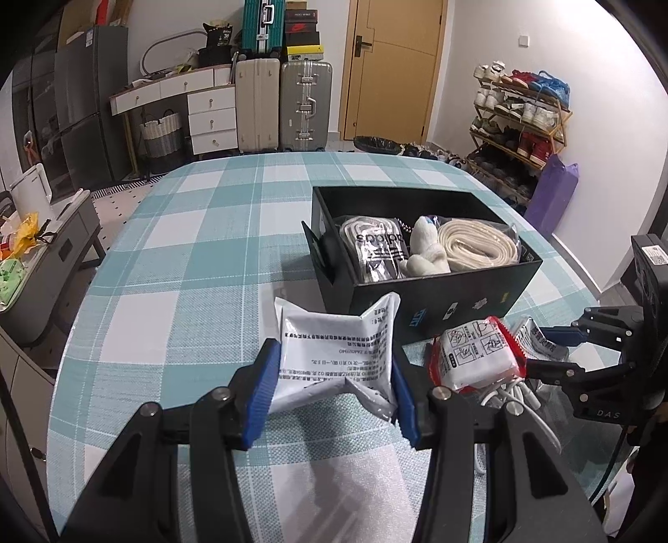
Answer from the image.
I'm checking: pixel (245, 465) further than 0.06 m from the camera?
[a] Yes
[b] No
a

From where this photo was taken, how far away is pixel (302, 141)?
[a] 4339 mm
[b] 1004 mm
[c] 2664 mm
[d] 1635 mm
d

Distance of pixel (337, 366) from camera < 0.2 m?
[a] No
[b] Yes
b

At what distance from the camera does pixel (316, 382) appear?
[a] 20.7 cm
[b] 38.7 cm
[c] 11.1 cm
c

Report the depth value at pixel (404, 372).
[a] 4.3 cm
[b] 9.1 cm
b

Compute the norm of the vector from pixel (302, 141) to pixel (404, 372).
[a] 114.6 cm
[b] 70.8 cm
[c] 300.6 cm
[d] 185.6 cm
d

